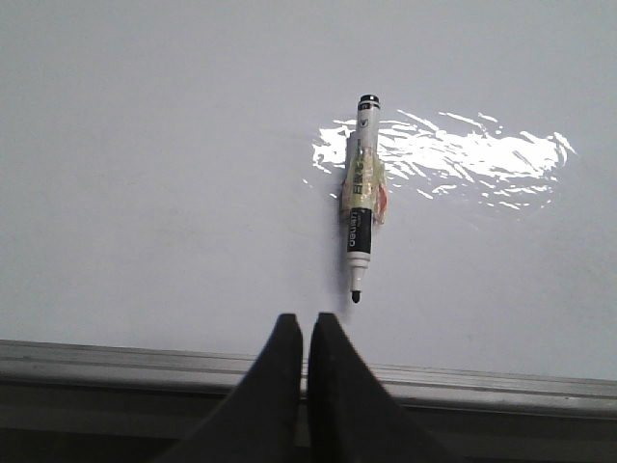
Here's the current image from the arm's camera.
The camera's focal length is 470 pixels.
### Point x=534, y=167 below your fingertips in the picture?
No

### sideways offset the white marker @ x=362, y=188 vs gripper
Right 37 mm

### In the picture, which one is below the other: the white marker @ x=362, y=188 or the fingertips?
The fingertips

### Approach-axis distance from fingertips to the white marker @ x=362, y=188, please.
190 mm

